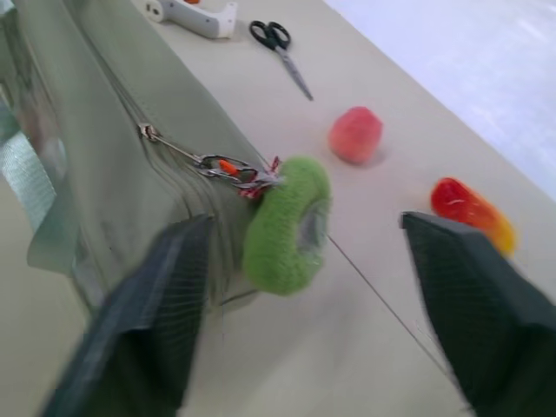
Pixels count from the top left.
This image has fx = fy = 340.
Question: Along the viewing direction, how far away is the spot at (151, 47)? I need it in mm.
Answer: Approx. 200 millimeters.

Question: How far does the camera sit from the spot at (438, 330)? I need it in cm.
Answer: Approx. 8.1 centimeters.

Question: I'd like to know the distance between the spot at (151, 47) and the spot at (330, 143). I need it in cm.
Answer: Approx. 24.7 centimeters.

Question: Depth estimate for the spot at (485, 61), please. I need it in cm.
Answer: Approx. 67.4 centimeters.

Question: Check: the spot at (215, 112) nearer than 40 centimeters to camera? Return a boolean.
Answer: True

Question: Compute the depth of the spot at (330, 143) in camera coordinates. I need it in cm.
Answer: Approx. 40.4 centimeters.

